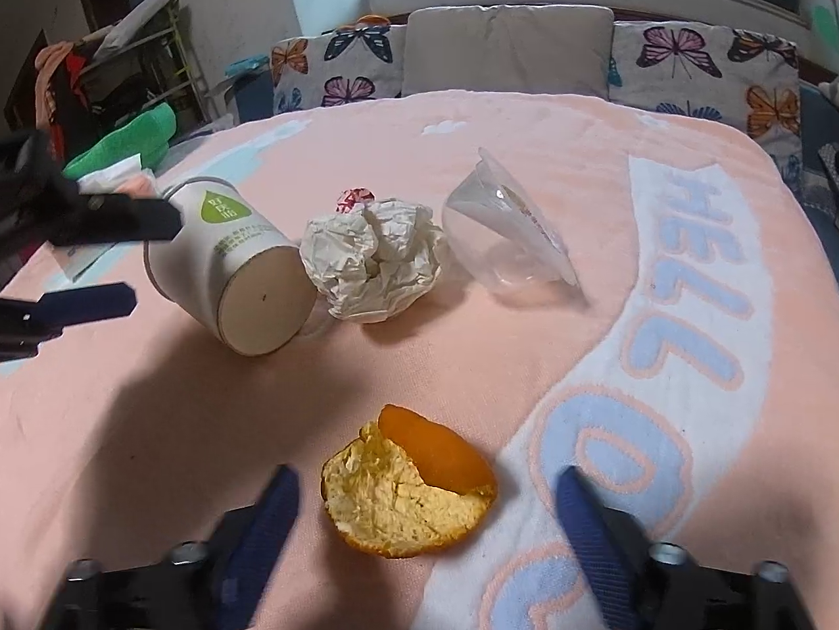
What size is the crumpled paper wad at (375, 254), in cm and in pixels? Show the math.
Physical size ~ 4.6 cm
Opposite edges: (353, 207), (402, 311)
Apparent size = sqrt((402 - 353)**2 + (311 - 207)**2) = 115 px
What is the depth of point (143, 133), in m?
0.449
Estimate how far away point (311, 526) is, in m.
0.124
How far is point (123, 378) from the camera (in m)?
0.191
